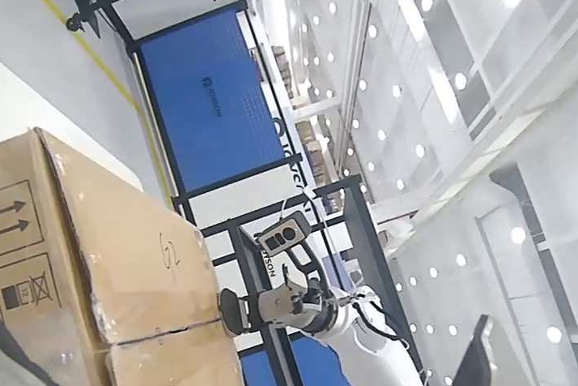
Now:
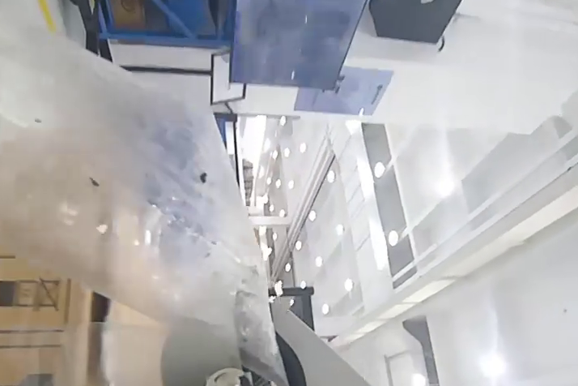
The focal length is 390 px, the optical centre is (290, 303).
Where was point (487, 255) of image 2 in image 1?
out of view
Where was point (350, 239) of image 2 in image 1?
[410, 98]
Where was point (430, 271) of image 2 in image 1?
[511, 107]
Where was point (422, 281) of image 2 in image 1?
[504, 122]
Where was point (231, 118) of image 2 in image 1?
[240, 7]
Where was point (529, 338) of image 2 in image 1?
out of view
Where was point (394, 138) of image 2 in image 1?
out of view
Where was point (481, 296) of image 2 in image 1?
out of view
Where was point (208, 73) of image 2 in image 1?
out of view
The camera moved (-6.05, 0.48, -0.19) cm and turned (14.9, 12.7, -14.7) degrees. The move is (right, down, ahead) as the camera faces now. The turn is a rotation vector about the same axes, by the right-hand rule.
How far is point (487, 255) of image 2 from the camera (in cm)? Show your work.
In image 1: out of view, so can't triangulate
Depth ≈ 517.1 cm
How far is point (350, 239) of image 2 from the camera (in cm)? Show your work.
In image 1: (410, 98)
Lens distortion: small
Corrected for the turn = (410, 98) rotated by (-14.9, -12.7, 14.7) degrees = (344, 241)
Disparity in x = 344 - 350 = -6 px, too small to triangulate
Depth ≈ 625.7 cm
